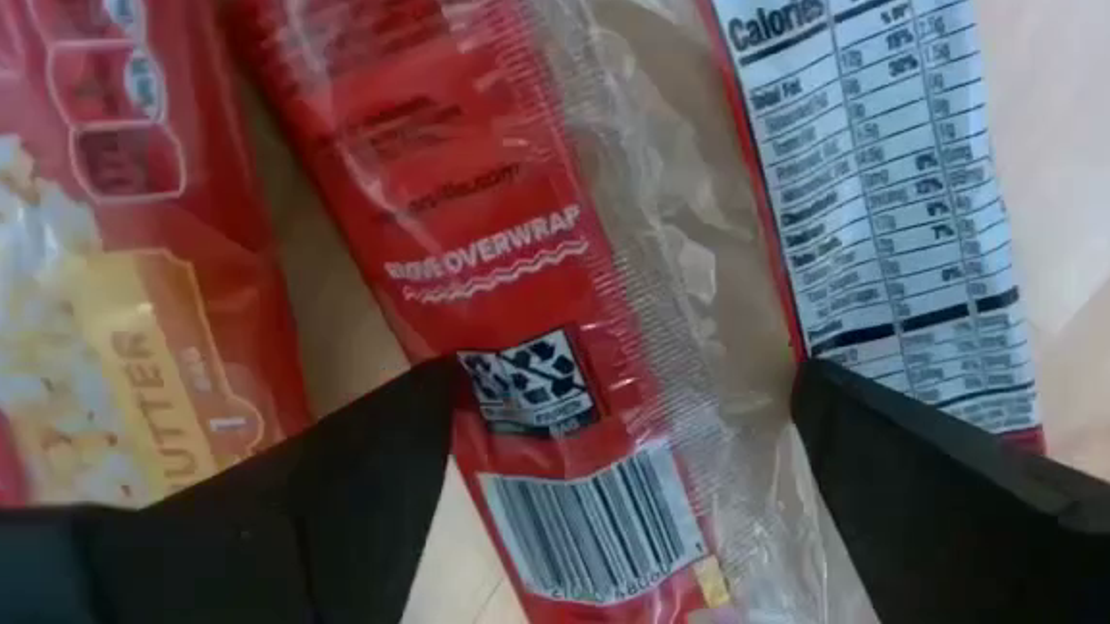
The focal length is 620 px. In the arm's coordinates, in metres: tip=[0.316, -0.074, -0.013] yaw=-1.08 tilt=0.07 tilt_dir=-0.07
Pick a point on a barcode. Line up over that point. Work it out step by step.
Barcode: pixel (596, 524)
Where the gripper would land: (628, 385)
Gap right in the picture ≈ -0.005 m
Gap up in the picture ≈ -0.021 m
Picture right, in the arm's axes = (cos(yaw), sin(yaw)) = (cos(-1.08), sin(-1.08)) = (0.471, -0.882)
Picture up, in the arm's axes = (-sin(yaw), cos(yaw)) = (0.882, 0.471)
Move = gap right × picture right + gap up × picture up = -0.005 × (0.471, -0.882) + (-0.021) × (0.882, 0.471) = (-0.021, -0.005) m
Goal = tip + move = (0.316, -0.074) + (-0.021, -0.005) = (0.295, -0.079) m
Length of the move = √((-0.021)² + (-0.005)²) = 0.022 m
Lined up before the move (within 0.02 m)? 0.022 ≥ 0.02, so no
